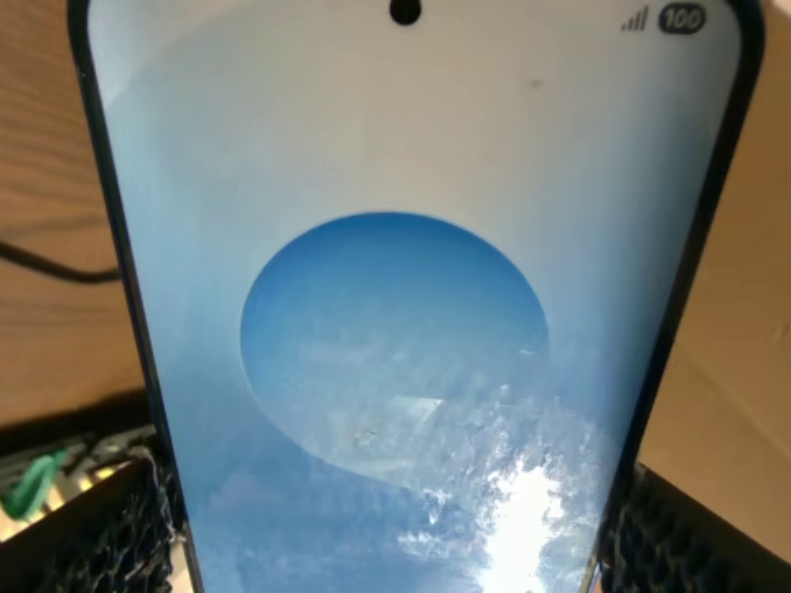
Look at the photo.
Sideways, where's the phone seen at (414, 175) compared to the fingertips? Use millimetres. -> right: 3
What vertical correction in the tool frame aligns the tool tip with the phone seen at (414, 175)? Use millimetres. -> up: 57
